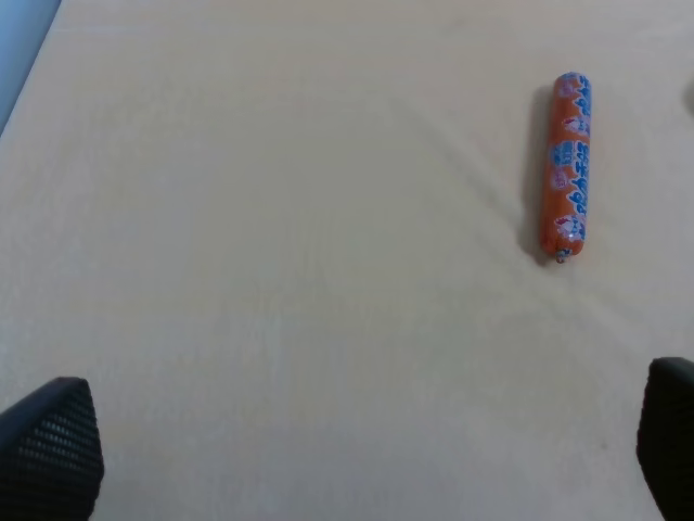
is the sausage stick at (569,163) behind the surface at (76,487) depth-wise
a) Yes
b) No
a)
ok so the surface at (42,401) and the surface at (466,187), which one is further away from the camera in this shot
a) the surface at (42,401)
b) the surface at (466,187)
b)
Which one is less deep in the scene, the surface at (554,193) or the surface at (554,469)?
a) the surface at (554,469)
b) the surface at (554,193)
a)
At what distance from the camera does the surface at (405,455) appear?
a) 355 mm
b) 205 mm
a)
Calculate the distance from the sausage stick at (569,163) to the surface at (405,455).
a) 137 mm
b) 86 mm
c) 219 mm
c)
